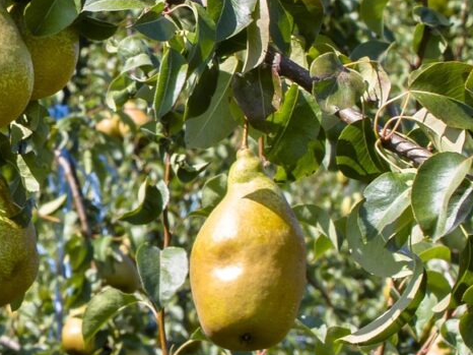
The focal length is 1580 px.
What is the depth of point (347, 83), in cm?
100.3
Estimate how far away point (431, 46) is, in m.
1.42
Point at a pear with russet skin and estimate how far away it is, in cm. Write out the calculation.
Position in the image: (248, 261)
Opposite edges: (244, 349), (254, 156)
Size in pixels = sqrt((254 - 244)^2 + (349 - 156)^2) = 193 px
Actual size: about 11.9 cm
Depth = focal length * actual size / size in pixels = 1580 * 11.9 / 193 = 97.4 cm
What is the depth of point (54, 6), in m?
0.99
